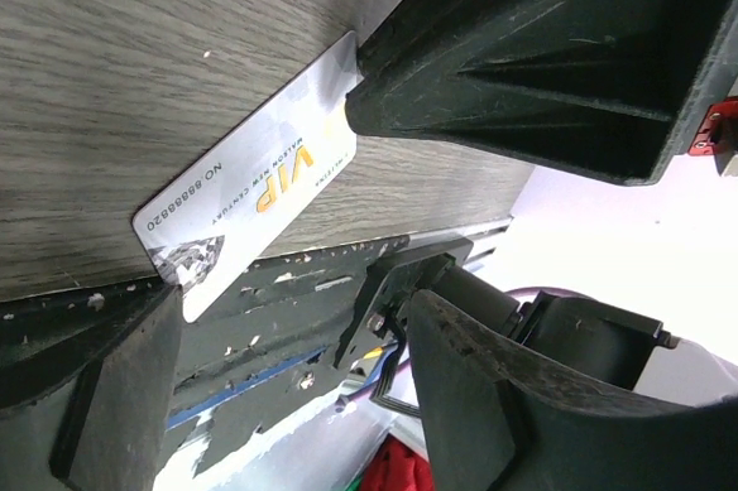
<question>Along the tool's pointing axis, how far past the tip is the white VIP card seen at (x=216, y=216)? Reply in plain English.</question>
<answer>It's 1.8 cm.</answer>
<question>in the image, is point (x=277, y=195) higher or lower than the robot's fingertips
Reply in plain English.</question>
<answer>In the image, point (x=277, y=195) appears higher than the robot's fingertips.</answer>
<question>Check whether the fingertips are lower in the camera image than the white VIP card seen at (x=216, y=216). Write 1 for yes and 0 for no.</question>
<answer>1.</answer>
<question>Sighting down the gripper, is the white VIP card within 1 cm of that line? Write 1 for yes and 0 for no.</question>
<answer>0</answer>
